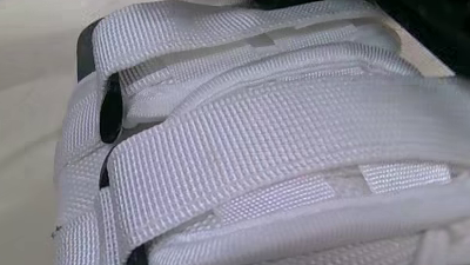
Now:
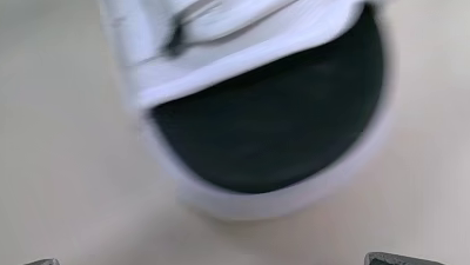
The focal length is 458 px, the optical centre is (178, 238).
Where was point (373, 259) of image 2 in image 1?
on the gripper
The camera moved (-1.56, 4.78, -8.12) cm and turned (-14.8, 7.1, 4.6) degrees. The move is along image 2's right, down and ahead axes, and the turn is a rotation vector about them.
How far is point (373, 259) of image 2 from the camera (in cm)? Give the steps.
In image 1: it moves with the camera, so can't triangulate
Estimated depth ≈ 10.2 cm
